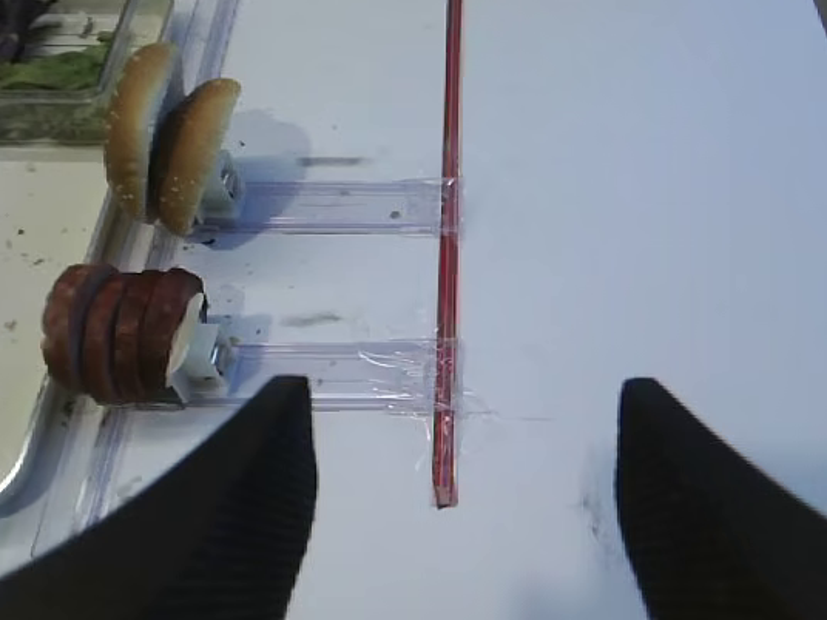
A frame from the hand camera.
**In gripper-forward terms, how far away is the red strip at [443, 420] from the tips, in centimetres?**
22.1 centimetres

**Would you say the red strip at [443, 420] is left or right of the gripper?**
Left

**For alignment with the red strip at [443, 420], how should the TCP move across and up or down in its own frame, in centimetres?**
Left by 1.0 centimetres / down by 15.8 centimetres

